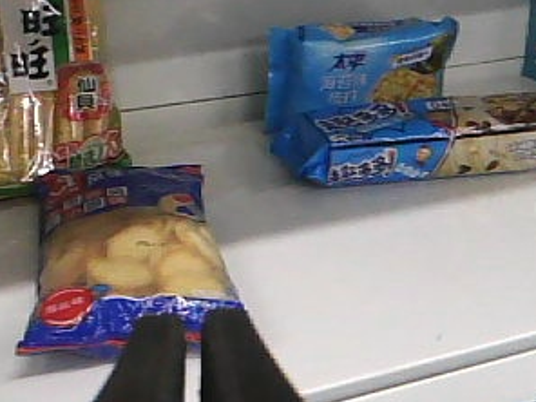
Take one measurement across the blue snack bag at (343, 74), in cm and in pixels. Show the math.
Physical size ≈ 14.1 cm
Opposite edges: (269, 80), (442, 67)
Size in pixels = √((442 - 269)² + (80 - 67)²) = 173 px
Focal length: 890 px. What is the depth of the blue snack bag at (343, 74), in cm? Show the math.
Distance = focal length · physical size / size in pixels = 890 · 14.1 / 173 = 72.5 cm
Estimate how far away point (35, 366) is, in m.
0.47
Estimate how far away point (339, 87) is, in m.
0.70
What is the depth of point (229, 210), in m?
0.62
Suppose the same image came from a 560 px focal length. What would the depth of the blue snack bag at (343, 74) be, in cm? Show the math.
Distance = focal length · physical size / size in pixels = 560 · 14.1 / 173 = 45.6 cm
